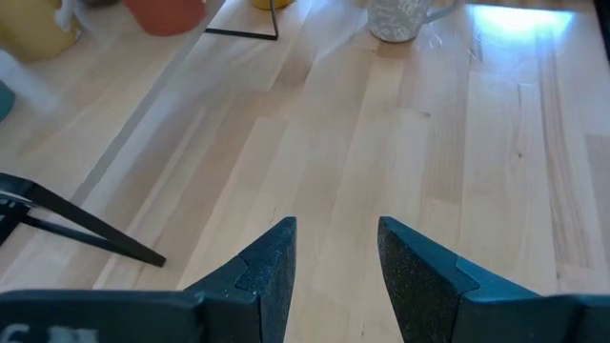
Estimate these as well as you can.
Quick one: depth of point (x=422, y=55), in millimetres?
492 millimetres

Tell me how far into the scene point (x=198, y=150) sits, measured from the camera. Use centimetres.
43.2 centimetres

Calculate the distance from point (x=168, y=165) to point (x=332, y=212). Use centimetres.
23.5 centimetres

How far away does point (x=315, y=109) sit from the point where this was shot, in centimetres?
45.3 centimetres

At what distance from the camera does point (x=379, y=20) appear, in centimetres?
48.7 centimetres

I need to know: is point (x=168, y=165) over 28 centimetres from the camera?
yes

